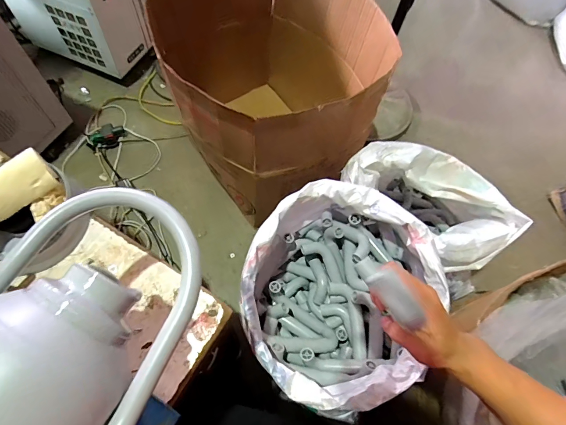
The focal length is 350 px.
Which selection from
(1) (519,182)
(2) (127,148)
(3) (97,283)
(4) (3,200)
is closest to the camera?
(3) (97,283)

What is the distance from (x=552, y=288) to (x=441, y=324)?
17.40 inches

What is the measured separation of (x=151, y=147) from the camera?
1375mm

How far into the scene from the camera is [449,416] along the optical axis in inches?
23.45

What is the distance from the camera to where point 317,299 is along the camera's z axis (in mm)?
800

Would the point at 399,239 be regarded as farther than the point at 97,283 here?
Yes

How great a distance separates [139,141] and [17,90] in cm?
43.3

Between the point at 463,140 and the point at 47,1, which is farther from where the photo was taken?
the point at 463,140

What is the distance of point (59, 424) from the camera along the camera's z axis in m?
0.26

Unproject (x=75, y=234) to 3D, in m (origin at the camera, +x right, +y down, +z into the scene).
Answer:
(-0.311, 0.033, 0.500)

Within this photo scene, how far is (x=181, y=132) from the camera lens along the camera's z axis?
1.40 m

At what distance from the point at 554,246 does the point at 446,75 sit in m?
0.86

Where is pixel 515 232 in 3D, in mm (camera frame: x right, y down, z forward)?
(586, 50, 922)

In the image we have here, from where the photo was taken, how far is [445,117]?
1.70 metres

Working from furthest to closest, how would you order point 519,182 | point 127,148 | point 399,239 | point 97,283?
1. point 519,182
2. point 127,148
3. point 399,239
4. point 97,283

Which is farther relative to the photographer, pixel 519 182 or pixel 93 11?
pixel 519 182

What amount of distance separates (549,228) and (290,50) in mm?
1257

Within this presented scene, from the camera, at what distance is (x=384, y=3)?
90.03 inches

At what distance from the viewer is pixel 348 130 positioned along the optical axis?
936mm

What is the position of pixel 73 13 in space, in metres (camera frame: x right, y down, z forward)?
(-0.785, -0.743, 1.228)

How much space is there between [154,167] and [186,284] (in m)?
1.13

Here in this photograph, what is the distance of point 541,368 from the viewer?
0.61 m

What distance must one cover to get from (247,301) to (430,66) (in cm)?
156.0
